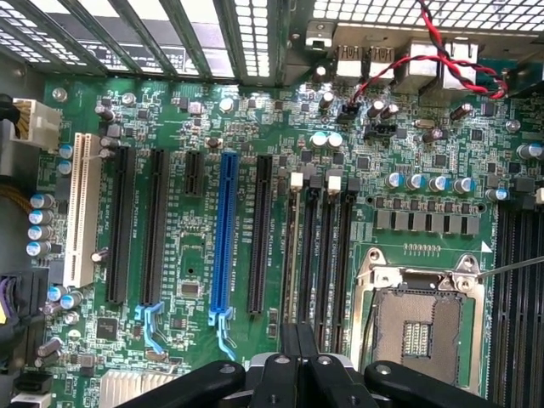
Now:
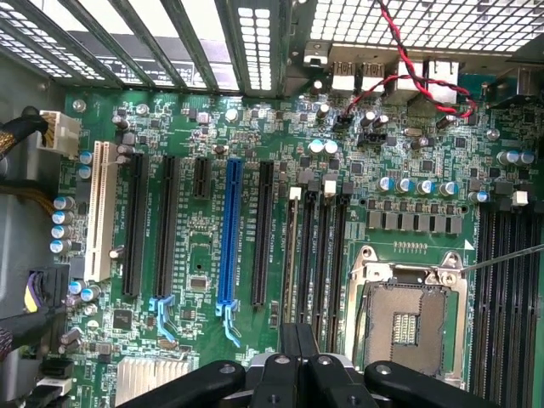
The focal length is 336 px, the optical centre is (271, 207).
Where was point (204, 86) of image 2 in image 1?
[196, 73]
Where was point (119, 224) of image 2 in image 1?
[103, 225]
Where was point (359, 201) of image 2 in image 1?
[366, 199]
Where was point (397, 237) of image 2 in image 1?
[407, 239]
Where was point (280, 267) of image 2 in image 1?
[280, 271]
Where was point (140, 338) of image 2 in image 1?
[126, 349]
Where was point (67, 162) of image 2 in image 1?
[47, 157]
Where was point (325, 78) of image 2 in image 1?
[329, 65]
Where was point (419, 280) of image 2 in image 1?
[432, 285]
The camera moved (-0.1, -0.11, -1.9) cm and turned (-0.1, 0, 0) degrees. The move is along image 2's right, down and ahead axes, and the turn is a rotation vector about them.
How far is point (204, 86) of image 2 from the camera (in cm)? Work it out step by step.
Match in image 1: (196, 73)
Lens distortion: small
Without the rotation = (196, 73) rotated by (0.1, 0, 0) degrees = (196, 72)
Shift in y = 72 - 86 = -14 px
Pixels from centre = 72 - 207 = -135 px
Depth = (focal length · move down - pixels from centre · move ahead) / shift = (336 · (-0.11) - (-135) · (-1.9)) / (-14) = (-36.96 - 256.5) / (-14) = -293.46 / (-14) = 21.0 cm
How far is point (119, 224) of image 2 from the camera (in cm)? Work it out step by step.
Match in image 1: (103, 225)
Lens distortion: small
Without the rotation = (103, 225) rotated by (0.1, 0, 0) degrees = (103, 224)
Shift in x = 103 - 119 = -16 px
Pixels from centre = 103 - 271 = -168 px
Depth = (focal length · move right - pixels from centre · move ahead) / shift = (336 · (-0.1) - (-168) · (-1.9)) / (-16) = (-33.6 - 319.2) / (-16) = -352.8 / (-16) = 22.1 cm
